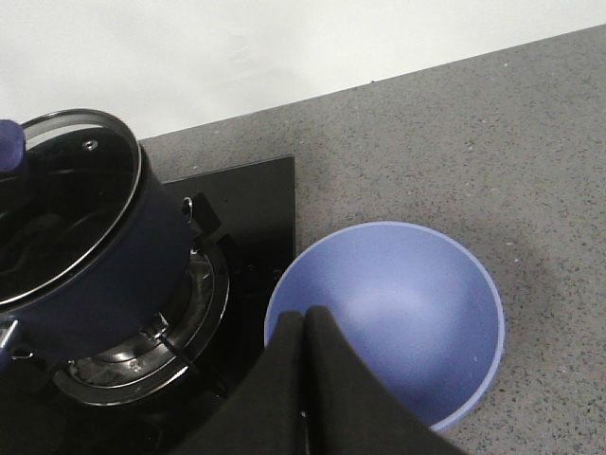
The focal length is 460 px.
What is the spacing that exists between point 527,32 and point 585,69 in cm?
9.5

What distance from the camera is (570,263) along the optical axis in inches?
14.25

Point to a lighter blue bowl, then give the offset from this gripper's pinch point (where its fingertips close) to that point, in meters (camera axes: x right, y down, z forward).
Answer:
(398, 313), offset (0.071, 0.043, 0.246)

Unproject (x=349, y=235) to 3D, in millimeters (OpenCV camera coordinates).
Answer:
(32, 13, 346)

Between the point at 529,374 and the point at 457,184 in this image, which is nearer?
the point at 529,374

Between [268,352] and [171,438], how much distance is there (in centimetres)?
31.2

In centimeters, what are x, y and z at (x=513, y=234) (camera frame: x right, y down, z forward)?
(17.3, 1.4, 39.1)

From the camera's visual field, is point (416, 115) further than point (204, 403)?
Yes

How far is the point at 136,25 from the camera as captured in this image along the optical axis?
0.508m

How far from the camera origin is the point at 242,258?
1.471 feet

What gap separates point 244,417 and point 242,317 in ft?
1.128

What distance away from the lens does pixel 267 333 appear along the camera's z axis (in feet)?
1.010

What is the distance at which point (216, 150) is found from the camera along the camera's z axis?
572 millimetres

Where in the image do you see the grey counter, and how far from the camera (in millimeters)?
(511, 161), 440 millimeters

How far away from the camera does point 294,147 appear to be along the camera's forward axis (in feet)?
1.760

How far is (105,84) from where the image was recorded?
21.93 inches

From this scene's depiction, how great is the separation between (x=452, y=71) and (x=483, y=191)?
0.187m

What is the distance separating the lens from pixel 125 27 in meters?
0.509

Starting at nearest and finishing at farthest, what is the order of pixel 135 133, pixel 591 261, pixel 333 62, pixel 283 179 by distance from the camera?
pixel 591 261 → pixel 283 179 → pixel 333 62 → pixel 135 133
